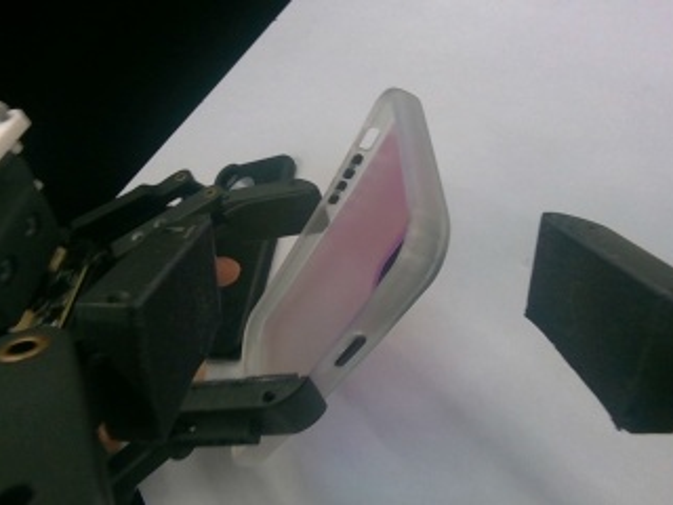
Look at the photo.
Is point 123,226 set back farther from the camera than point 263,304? no
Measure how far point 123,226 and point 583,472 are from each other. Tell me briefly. Between point 123,226 and point 583,472, the distance is 8.3in.
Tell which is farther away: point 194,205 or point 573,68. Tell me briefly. Between point 194,205 and point 573,68, the object deeper in the scene is point 573,68.
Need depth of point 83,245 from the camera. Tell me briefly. Point 83,245 has a depth from the camera of 7.2in.
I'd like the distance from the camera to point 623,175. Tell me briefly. In this image, the depth of point 623,175 is roughly 9.0in.
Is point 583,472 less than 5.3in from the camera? no
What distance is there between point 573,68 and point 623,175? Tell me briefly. Straight-line distance, point 573,68 to point 623,175: 3.5in.
